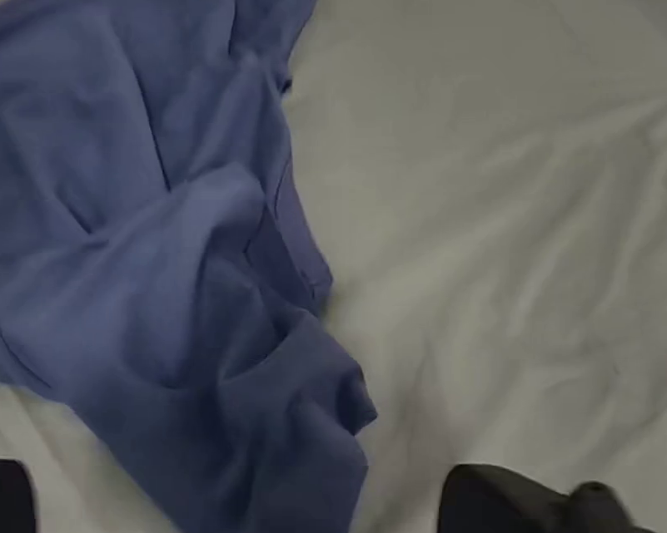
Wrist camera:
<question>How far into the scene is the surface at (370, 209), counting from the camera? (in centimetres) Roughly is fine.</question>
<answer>~27 cm</answer>
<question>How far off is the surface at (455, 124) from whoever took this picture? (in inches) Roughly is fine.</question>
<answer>~13 in</answer>
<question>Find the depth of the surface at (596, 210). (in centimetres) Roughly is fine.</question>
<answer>~28 cm</answer>
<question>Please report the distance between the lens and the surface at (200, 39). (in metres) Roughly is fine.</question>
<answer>~0.31 m</answer>
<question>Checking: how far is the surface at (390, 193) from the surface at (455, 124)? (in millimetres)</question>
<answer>~88 mm</answer>
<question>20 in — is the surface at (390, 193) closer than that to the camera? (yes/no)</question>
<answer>yes</answer>
